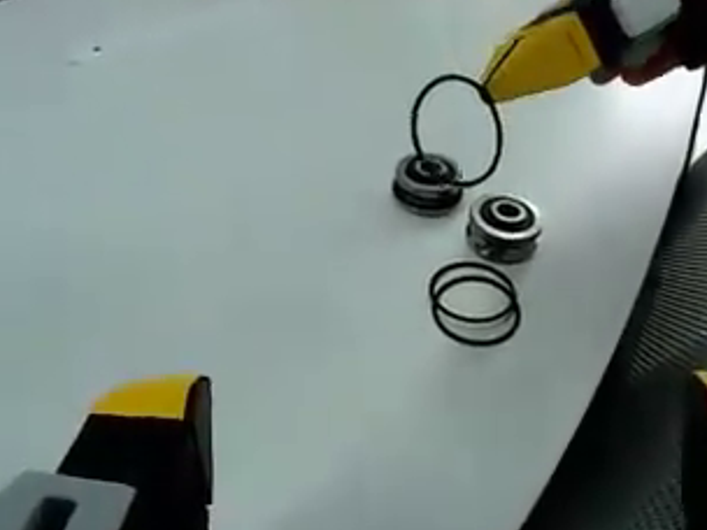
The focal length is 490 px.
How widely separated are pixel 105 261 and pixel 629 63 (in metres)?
0.296

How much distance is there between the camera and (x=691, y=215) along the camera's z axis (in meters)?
0.285

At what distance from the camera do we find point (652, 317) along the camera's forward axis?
25.0 centimetres

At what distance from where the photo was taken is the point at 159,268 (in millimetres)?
256

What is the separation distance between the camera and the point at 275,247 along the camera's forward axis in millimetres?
270

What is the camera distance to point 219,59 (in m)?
0.462

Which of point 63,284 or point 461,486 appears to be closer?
point 461,486

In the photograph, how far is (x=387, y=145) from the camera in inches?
13.62

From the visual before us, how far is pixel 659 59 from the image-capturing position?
0.216 metres

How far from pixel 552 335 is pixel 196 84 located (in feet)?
1.208

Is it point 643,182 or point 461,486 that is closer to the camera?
point 461,486

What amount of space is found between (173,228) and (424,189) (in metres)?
0.151

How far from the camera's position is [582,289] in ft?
0.797

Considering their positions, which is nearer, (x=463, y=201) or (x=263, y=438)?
(x=263, y=438)

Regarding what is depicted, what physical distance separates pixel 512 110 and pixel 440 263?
20.3cm

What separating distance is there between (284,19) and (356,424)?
525mm

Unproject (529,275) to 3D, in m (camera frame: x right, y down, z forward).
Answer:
(0.093, 0.007, 0.252)

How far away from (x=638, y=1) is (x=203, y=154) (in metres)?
0.289

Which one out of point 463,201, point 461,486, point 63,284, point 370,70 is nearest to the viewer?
point 461,486

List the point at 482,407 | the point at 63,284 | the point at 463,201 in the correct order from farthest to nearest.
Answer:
1. the point at 463,201
2. the point at 63,284
3. the point at 482,407

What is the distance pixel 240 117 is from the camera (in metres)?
0.375

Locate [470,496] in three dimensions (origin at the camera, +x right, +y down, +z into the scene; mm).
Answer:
(39, 91, 170)

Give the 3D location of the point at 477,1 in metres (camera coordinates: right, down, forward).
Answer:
(0.181, -0.402, 0.654)
